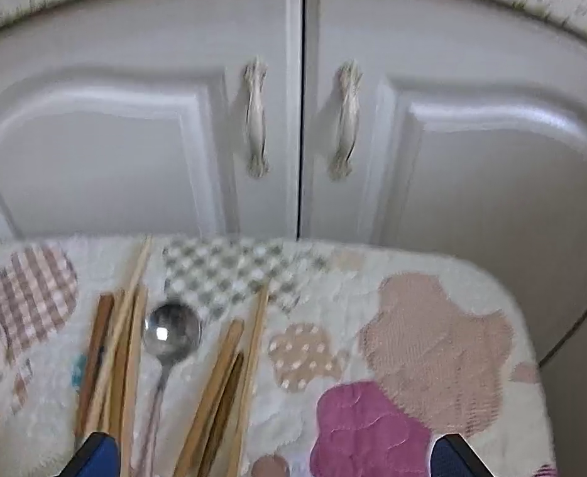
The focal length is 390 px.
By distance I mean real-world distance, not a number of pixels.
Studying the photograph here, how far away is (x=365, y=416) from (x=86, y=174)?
0.34 m

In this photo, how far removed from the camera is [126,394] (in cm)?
21.1

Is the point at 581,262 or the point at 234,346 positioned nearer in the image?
the point at 234,346

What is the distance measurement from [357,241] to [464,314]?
6.27 inches

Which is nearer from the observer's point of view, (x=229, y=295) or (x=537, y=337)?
(x=229, y=295)

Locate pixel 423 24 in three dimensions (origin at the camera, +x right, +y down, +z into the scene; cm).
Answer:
(9.7, -16.7, 25.1)

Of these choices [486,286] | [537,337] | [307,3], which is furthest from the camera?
[537,337]

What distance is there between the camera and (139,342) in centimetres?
24.4

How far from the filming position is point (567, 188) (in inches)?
13.00

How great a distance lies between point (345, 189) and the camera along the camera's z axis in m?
0.36

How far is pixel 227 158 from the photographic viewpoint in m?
0.35

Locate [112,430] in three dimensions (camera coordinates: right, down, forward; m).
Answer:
(-0.109, 0.111, 0.193)

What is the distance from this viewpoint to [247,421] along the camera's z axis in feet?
0.67

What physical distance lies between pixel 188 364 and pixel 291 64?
0.24 meters

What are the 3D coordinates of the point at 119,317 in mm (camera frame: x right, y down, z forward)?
(-125, 52, 255)

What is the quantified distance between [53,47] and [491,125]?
0.38m

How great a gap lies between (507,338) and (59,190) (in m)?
0.44

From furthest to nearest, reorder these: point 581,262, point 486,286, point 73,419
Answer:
1. point 581,262
2. point 486,286
3. point 73,419

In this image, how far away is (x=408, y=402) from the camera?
218mm

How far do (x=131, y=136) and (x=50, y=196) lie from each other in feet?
0.43

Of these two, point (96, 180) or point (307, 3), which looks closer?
point (307, 3)

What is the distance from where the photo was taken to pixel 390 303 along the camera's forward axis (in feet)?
0.90

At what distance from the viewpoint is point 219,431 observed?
19.7 centimetres
